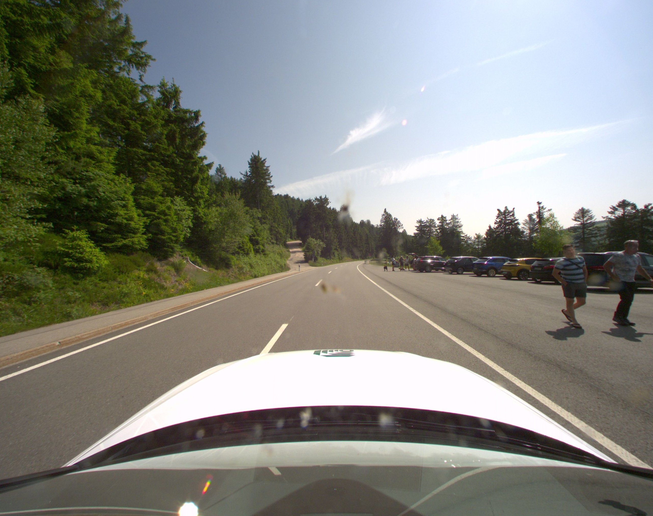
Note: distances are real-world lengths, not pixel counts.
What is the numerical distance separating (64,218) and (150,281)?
4.39 meters

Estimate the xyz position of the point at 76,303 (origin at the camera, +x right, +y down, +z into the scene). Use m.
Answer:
(-7.75, 1.38, 7.76)

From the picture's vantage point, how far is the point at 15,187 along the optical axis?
719cm

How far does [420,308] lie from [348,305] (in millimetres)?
2173

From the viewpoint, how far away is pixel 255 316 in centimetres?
656

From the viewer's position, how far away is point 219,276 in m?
18.1

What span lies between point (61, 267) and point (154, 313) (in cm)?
434

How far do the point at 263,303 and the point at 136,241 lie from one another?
327 inches

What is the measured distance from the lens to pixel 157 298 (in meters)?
10.5

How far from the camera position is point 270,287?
13.6 m

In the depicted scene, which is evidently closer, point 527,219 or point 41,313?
point 41,313

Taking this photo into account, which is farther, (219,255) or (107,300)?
(219,255)

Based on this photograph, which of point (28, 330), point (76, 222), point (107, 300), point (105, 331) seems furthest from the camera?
point (76, 222)

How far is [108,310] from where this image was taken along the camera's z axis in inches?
327

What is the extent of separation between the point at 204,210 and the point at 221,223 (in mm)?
2063

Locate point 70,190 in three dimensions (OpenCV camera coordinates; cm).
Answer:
(-1013, -265, 990)

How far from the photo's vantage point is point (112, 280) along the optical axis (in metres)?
9.66

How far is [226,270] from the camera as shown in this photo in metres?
19.6

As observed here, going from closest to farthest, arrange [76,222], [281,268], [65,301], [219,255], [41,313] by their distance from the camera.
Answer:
[41,313], [65,301], [76,222], [219,255], [281,268]

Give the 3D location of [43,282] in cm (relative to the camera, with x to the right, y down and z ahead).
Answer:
(-813, 69, 721)

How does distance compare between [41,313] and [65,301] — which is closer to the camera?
[41,313]

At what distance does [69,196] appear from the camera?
10.3 m

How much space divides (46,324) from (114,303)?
8.05ft
